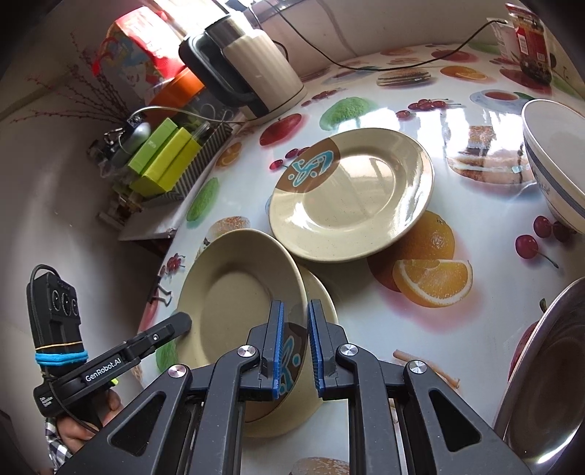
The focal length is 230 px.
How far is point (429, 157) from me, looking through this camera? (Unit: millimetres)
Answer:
Approx. 140 mm
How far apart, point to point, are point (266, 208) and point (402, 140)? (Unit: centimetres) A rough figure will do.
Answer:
Approx. 16 cm
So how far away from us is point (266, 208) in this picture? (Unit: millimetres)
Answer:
Approx. 248 mm
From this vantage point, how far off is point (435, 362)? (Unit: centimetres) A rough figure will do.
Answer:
Approx. 10 cm
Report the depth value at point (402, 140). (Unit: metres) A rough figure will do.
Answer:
Approx. 0.16 m
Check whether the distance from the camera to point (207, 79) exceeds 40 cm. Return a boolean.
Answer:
False
